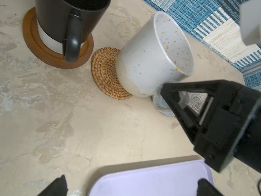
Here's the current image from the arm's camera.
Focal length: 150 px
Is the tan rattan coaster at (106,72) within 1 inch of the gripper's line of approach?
no

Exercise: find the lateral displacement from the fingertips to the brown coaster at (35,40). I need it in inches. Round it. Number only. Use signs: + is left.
+6

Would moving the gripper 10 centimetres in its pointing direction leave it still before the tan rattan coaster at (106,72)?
yes

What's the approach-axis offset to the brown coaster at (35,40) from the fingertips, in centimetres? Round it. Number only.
18

